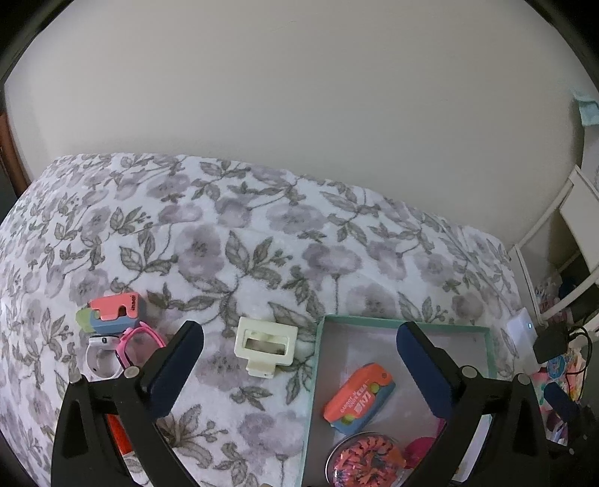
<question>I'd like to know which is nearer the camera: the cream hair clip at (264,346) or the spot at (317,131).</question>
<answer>cream hair clip at (264,346)</answer>
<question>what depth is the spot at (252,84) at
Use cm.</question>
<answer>27.5</answer>
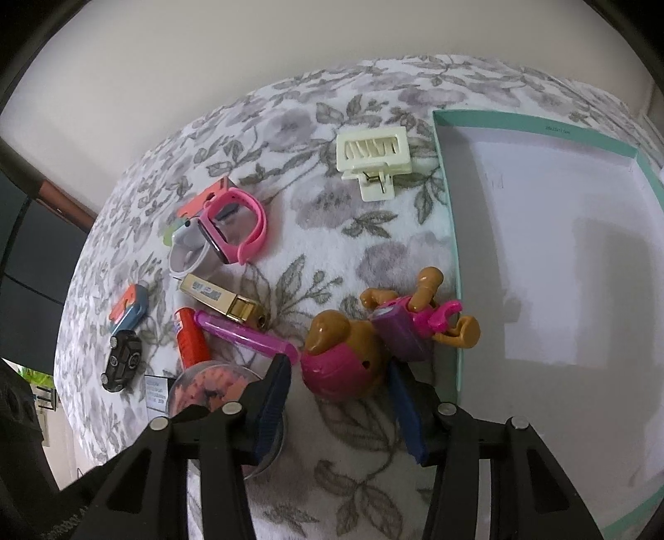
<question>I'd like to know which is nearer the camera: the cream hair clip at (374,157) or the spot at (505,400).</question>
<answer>spot at (505,400)</answer>
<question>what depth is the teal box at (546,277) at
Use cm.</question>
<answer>11.1</answer>
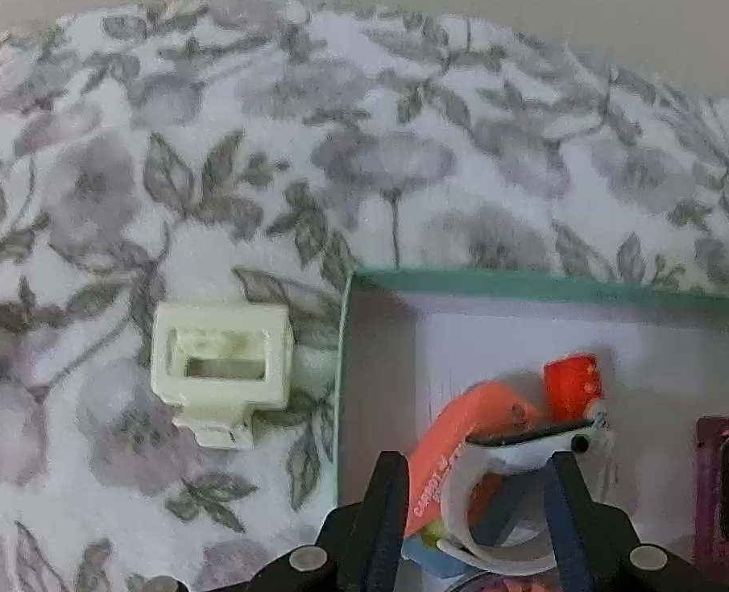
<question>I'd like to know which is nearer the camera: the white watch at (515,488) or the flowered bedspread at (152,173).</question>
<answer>white watch</answer>
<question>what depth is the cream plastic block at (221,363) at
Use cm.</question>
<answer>19.5</answer>
